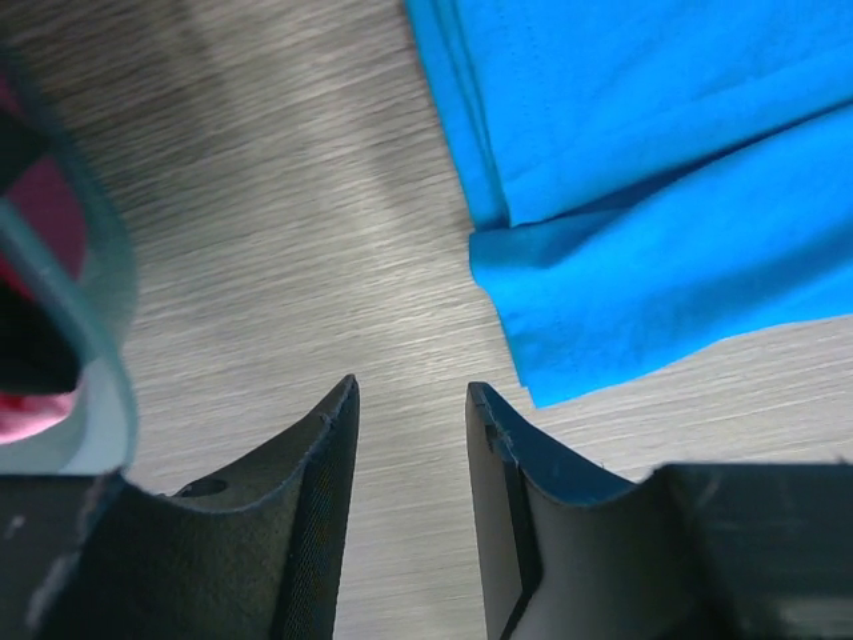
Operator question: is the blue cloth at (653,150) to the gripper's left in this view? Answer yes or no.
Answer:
no
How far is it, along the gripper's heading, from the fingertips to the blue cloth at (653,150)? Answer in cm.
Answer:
6.7
